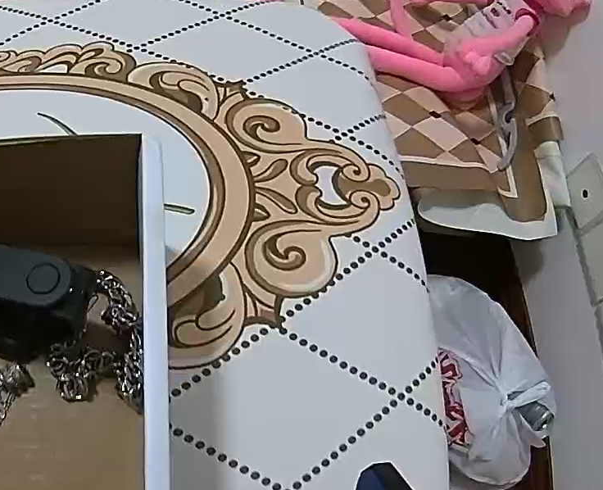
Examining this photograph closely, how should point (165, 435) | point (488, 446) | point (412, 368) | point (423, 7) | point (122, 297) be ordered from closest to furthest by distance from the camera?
point (165, 435) < point (122, 297) < point (412, 368) < point (488, 446) < point (423, 7)

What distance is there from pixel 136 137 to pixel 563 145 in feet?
2.109

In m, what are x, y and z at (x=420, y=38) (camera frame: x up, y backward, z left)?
(0.309, -0.707, -0.195)

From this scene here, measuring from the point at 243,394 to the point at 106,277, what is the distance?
0.071 meters

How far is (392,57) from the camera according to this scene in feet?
2.097

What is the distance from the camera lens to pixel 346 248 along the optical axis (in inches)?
9.03

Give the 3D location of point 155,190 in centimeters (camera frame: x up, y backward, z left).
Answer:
(1.6, -13.8, 4.0)

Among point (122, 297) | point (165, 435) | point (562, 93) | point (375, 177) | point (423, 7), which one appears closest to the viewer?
point (165, 435)

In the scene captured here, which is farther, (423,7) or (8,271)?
(423,7)

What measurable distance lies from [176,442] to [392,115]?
0.521 m

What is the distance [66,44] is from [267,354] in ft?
0.676

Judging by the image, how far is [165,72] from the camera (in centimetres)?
25.6

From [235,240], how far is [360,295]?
0.194 feet

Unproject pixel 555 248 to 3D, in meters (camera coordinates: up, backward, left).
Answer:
(0.009, -0.652, -0.363)

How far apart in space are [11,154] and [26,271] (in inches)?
1.58

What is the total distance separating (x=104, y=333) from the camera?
0.585 ft

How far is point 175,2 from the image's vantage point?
0.951 ft

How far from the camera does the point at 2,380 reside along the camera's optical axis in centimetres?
15.9

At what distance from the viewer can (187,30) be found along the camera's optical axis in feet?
0.913

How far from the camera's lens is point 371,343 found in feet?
0.694

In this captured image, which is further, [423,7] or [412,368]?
[423,7]

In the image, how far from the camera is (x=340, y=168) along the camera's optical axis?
252 millimetres

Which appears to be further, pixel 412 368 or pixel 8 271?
pixel 412 368
